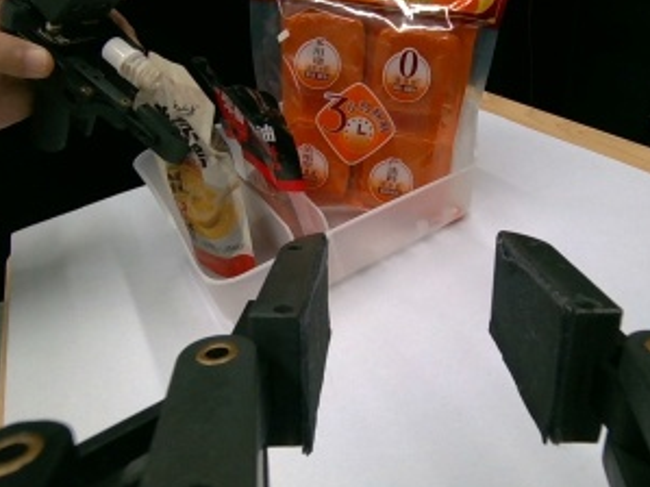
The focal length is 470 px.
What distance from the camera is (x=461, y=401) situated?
9.91 inches

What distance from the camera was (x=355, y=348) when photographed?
0.30 metres

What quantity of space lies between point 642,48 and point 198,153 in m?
1.50

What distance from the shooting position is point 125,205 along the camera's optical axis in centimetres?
49.7

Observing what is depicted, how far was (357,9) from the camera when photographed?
1.091 ft

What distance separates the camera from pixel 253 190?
350 millimetres

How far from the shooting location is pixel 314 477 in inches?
9.30

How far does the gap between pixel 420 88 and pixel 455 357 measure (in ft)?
0.63

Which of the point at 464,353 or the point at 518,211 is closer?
the point at 464,353

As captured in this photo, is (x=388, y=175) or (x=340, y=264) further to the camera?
(x=388, y=175)

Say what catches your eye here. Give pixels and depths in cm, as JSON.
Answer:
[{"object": "spouted pouch", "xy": [196, 181], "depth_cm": 33.2}]

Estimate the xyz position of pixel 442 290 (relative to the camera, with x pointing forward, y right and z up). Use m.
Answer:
(0.321, 0.081, -0.032)

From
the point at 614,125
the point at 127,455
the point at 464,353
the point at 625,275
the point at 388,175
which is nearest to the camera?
the point at 127,455

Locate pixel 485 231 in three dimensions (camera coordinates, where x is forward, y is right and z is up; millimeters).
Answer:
(362, 127, 9)

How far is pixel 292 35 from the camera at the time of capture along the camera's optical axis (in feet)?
1.15

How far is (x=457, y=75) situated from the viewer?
331mm

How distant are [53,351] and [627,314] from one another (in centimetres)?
38.3

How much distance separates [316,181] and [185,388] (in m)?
0.32
